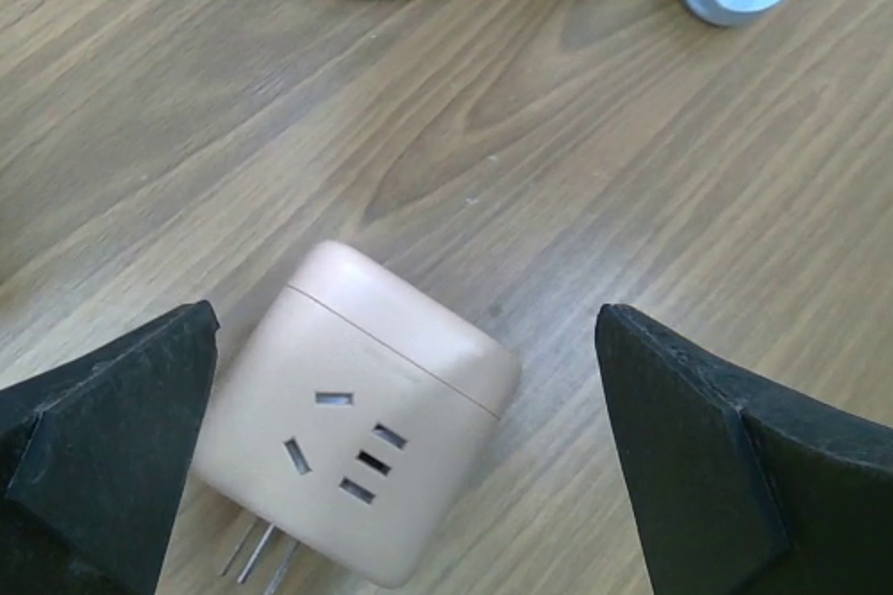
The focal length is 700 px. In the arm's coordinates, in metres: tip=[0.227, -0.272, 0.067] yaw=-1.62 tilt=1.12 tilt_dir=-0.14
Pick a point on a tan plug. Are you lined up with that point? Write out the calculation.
Tan plug: at (359, 406)
Where the gripper would land if it went straight down: (405, 319)
Offset right in the image ≈ -0.009 m
Offset up in the image ≈ -0.018 m
Image right, in the arm's axes = (cos(yaw), sin(yaw)) = (cos(-1.62), sin(-1.62)) = (-0.049, -0.999)
Image up, in the arm's axes = (-sin(yaw), cos(yaw)) = (0.999, -0.049)
Move = offset right · image right + offset up · image up = -0.009 · (-0.049, -0.999) + (-0.018) · (0.999, -0.049) = (-0.018, 0.010) m
Goal = tip + move = (0.227, -0.272) + (-0.018, 0.010) = (0.209, -0.262) m
Distance to move = √((-0.018)² + 0.010²) = 0.021 m
Lined up (within 0.02 m)? 0.021 ≥ 0.02, so no
